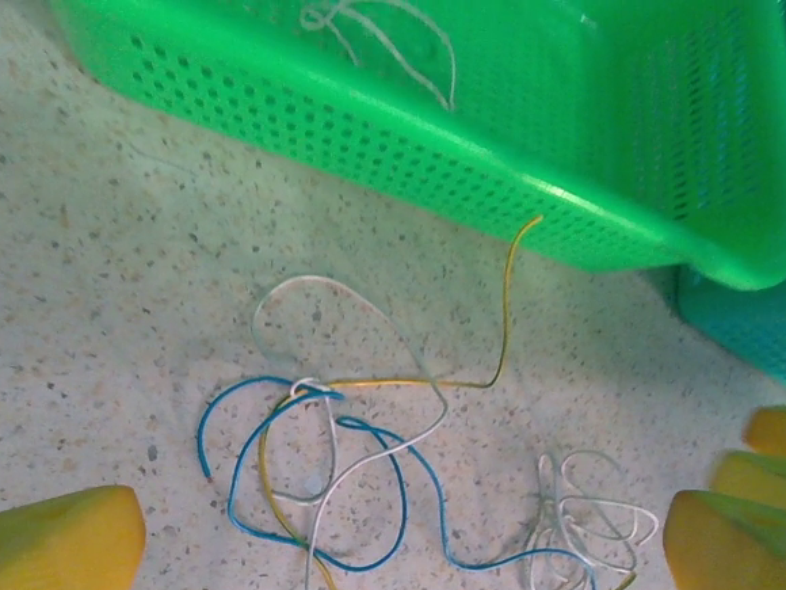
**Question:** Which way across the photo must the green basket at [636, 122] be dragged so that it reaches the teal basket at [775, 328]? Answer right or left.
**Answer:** right

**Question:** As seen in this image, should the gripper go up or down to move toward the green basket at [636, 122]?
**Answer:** up

